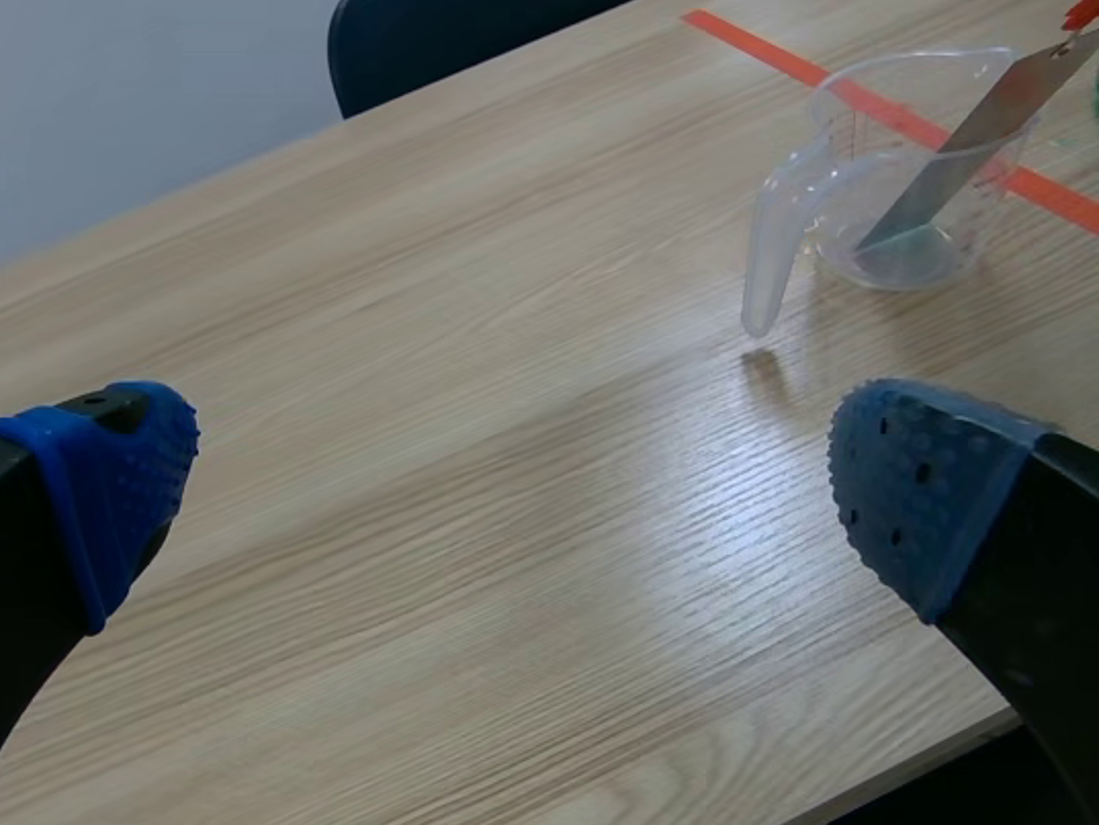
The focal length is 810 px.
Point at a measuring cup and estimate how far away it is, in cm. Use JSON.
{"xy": [887, 113], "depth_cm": 39.8}
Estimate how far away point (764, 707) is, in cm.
29.0
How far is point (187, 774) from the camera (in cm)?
32.7
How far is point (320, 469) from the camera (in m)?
0.42
